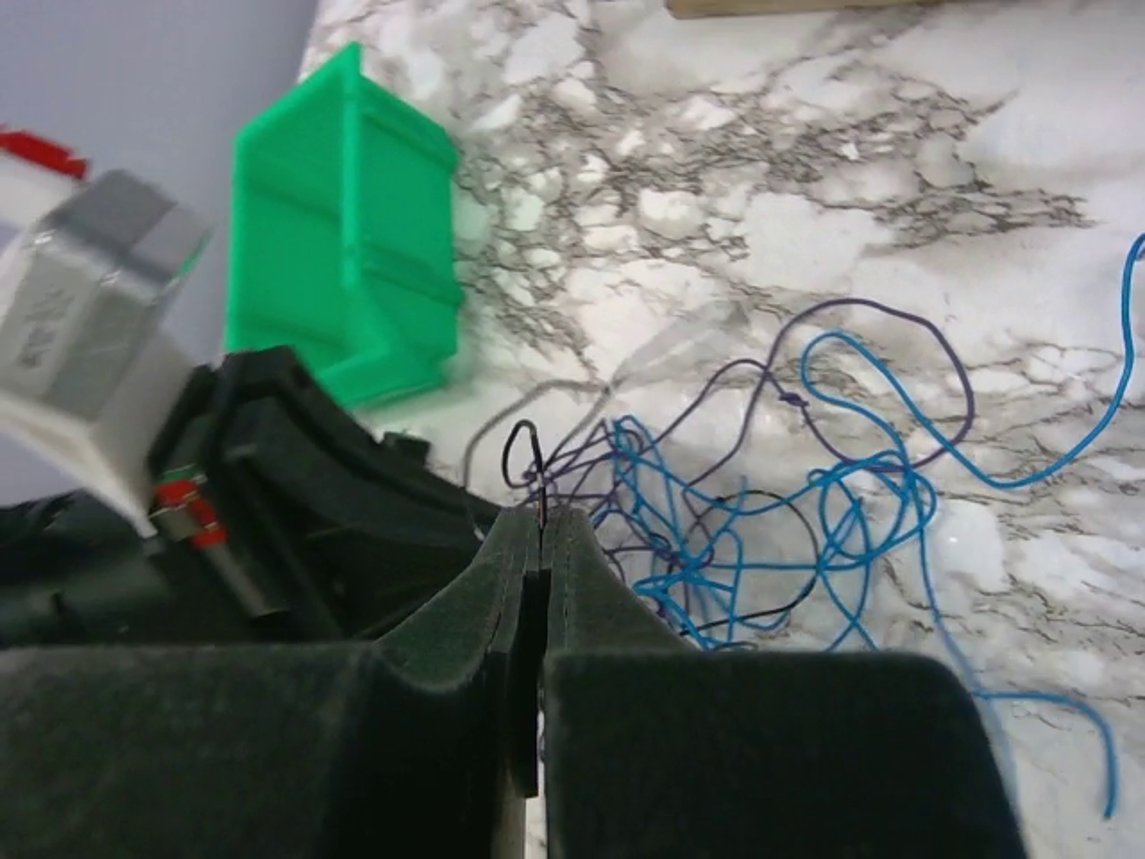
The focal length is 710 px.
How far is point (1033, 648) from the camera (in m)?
0.225
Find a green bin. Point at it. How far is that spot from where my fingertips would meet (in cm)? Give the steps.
Where the fingertips would meet: at (548, 526), depth ≈ 14.9 cm
Green bin: at (390, 160), depth ≈ 37.7 cm
Forward = object depth - fingertip depth = 37.7 - 14.9 = 22.8 cm
Right of the fingertips ≈ -9.4 cm
Down from the fingertips ≈ -16.7 cm
Distance = √(forward² + right² + down²) = √(22.8² + (-9.4)² + (-16.7)²) = 29.8 cm
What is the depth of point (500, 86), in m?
0.415
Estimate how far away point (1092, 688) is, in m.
0.215
